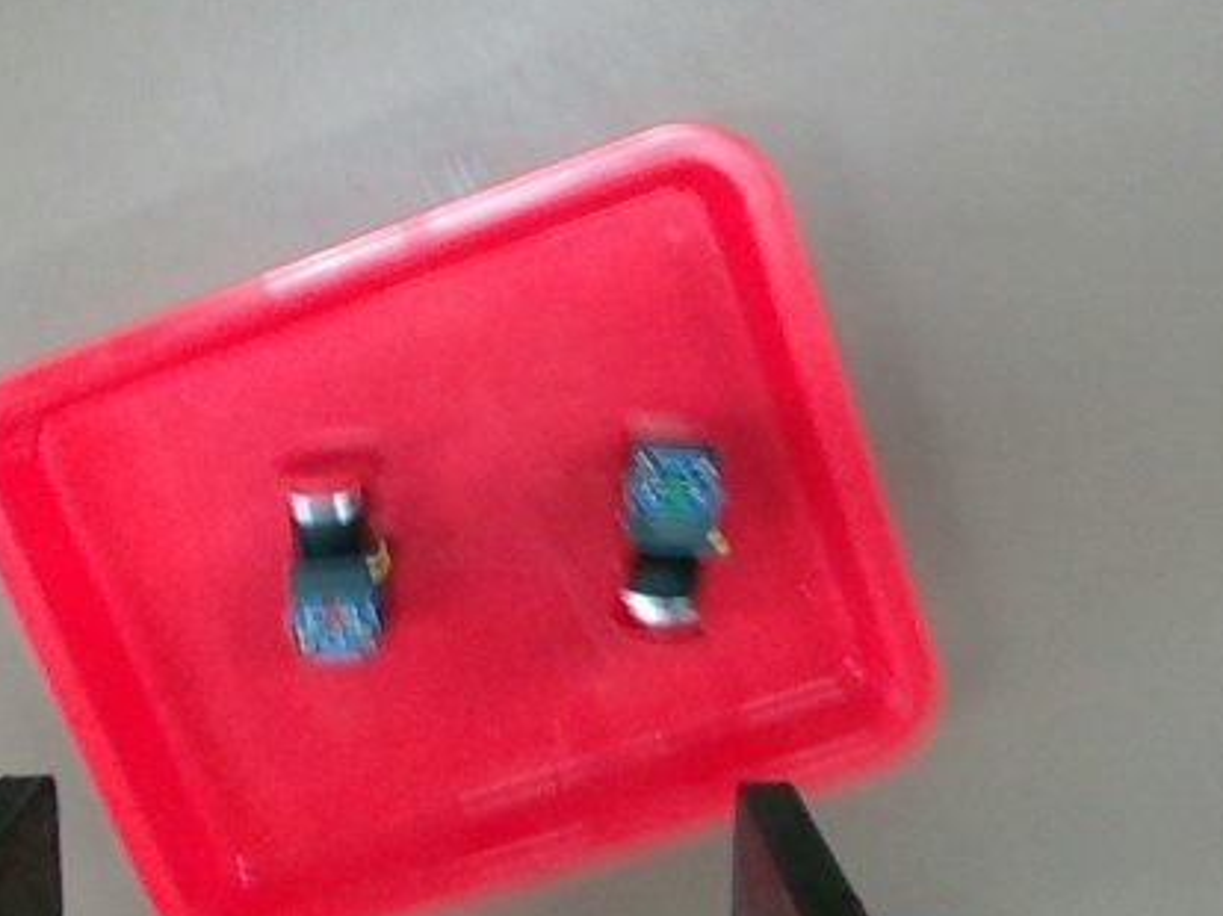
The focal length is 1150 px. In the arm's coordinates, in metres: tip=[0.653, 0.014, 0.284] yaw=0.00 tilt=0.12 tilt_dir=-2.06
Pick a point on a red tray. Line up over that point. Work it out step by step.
Red tray: pixel (480, 347)
Where the gripper would land: (489, 386)
Error right in the image ≈ -0.004 m
Error up in the image ≈ 0.016 m
Image right, in the arm's axes = (cos(yaw), sin(yaw)) = (cos(0.00), sin(0.00)) = (1.000, 0.000)
Image up, in the arm's axes = (-sin(yaw), cos(yaw)) = (0.000, 1.000)
Move = error right × image right + error up × image up = -0.004 × (1.000, 0.000) + 0.016 × (0.000, 1.000) = (-0.004, 0.016) m
Goal = tip + move = (0.653, 0.014) + (-0.004, 0.016) = (0.649, 0.030) m
Length of the move = √((-0.004)² + 0.016²) = 0.016 m
Lined up before the move (within 0.02 m)? 0.016 < 0.02, so yes
